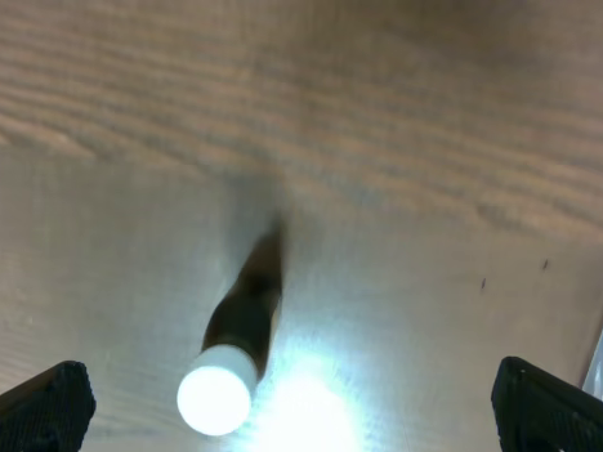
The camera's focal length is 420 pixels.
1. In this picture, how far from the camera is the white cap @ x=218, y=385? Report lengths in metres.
Close to 0.16 metres.
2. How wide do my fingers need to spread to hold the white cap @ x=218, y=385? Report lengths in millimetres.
Around 28 millimetres across.
